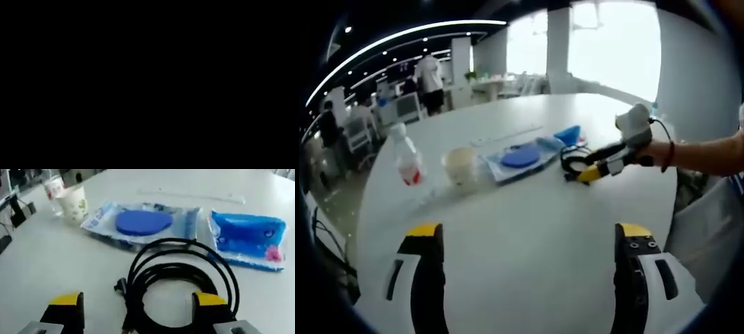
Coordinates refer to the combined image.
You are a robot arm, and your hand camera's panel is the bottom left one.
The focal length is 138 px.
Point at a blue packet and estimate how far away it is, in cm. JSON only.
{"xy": [247, 240], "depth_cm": 15.1}
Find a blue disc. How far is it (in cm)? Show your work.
Location: (140, 221)
Edge pixels: (115, 222), (171, 222)
Span in pixels = 171 - 115 = 56 px
True span: about 10.0 cm
Depth = focal length * true span / span in pixels = 138 * 10.0 / 56 = 24.6 cm
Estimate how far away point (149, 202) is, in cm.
31.8
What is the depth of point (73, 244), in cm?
24.2
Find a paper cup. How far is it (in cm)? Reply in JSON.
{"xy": [74, 203], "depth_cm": 26.4}
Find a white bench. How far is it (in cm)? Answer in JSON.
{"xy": [44, 269], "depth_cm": 20.1}
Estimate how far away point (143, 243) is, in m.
0.189
